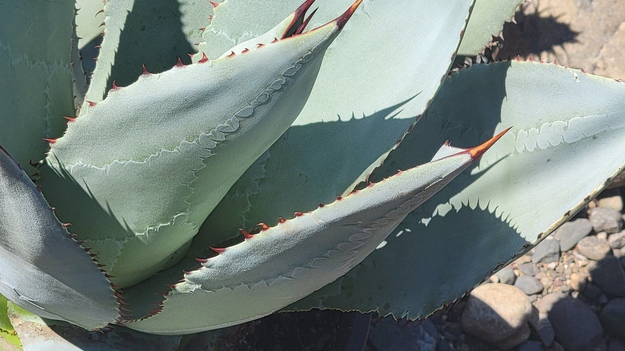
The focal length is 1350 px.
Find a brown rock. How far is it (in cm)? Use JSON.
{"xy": [497, 314], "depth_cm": 94.7}
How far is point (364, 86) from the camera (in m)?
0.61
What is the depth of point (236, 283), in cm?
55.9
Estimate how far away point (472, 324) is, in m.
0.94
